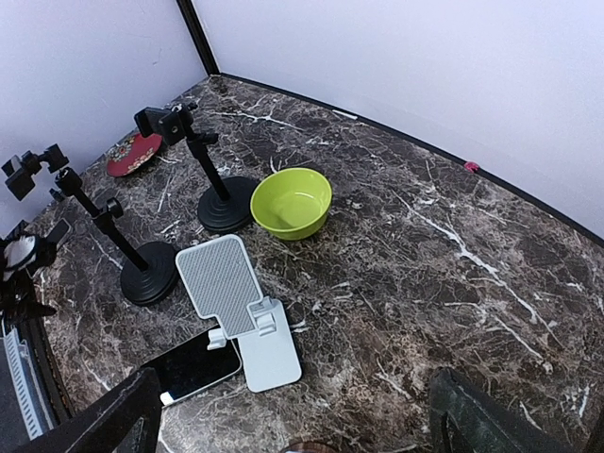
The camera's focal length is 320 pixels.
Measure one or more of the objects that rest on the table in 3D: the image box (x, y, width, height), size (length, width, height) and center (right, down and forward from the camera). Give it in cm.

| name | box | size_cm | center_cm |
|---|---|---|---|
| white phone stand | [176, 235, 125, 158] | [10.2, 6.6, 16.0] | [-5.6, 10.1, 31.1] |
| green bowl | [250, 168, 82, 73] | [11.6, 10.8, 5.1] | [-1.4, -2.3, 46.0] |

